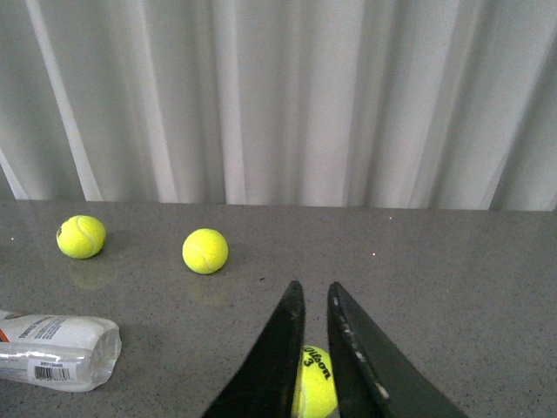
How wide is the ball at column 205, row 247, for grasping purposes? roughly 6.5 centimetres
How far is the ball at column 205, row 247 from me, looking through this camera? roughly 49.7 centimetres
